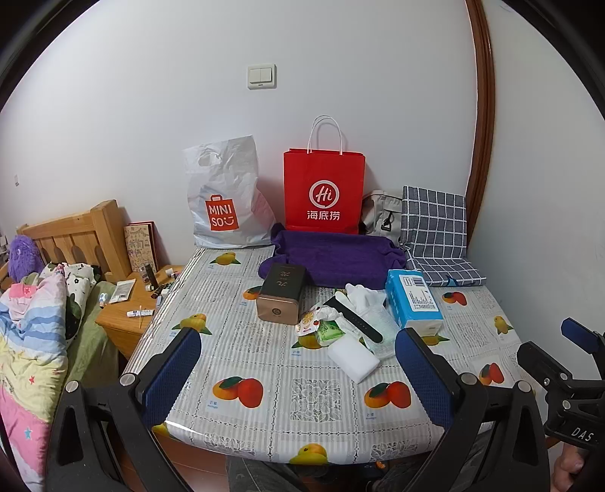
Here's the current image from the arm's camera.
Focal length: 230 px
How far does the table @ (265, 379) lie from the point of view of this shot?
35.2 centimeters

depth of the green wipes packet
41.0 centimeters

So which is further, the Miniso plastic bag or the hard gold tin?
the Miniso plastic bag

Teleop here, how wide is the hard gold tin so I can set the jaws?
8.2 centimeters

